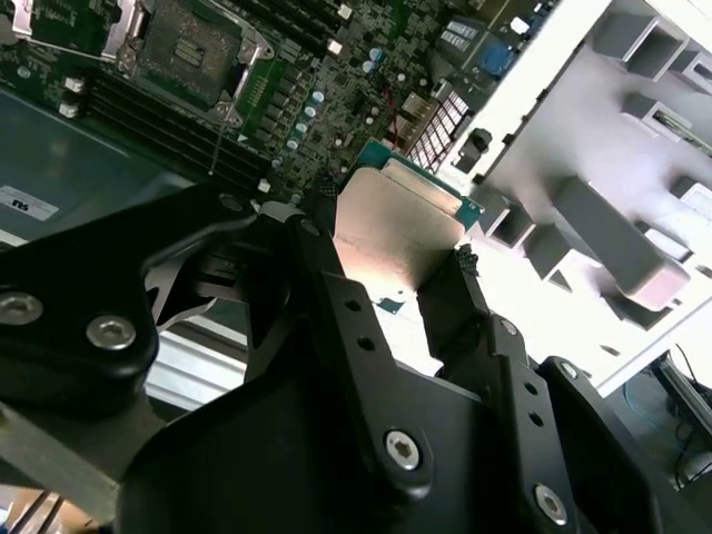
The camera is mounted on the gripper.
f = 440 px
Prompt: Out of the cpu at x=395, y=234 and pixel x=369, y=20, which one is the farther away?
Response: pixel x=369, y=20

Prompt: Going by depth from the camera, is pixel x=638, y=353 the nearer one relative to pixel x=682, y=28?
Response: no

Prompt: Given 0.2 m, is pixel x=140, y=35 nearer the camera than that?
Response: no

